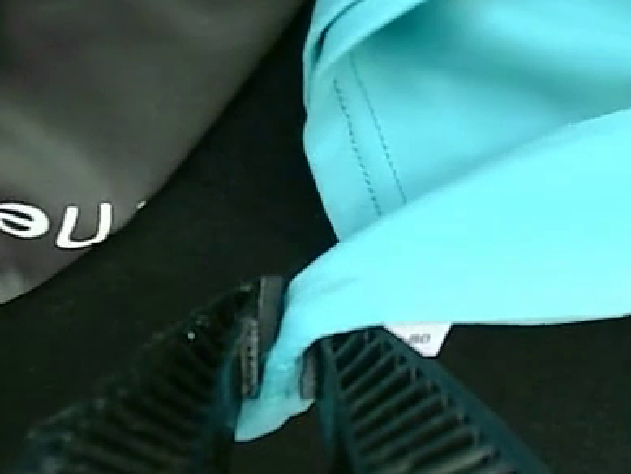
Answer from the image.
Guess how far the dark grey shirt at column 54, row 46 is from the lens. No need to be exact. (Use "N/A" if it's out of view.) about 0.13 m
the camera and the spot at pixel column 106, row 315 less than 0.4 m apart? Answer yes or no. yes
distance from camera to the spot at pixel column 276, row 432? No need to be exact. about 0.20 m
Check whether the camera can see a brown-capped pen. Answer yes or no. no
